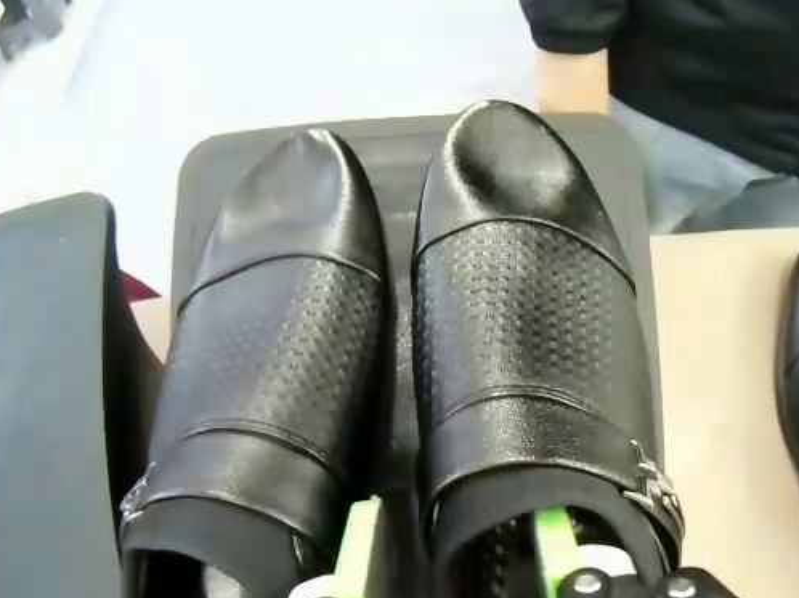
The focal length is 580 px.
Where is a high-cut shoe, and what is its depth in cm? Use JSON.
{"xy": [535, 406], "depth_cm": 13.4}
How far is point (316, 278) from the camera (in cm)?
18.7
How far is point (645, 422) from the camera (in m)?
0.16
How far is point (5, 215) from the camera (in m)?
0.23
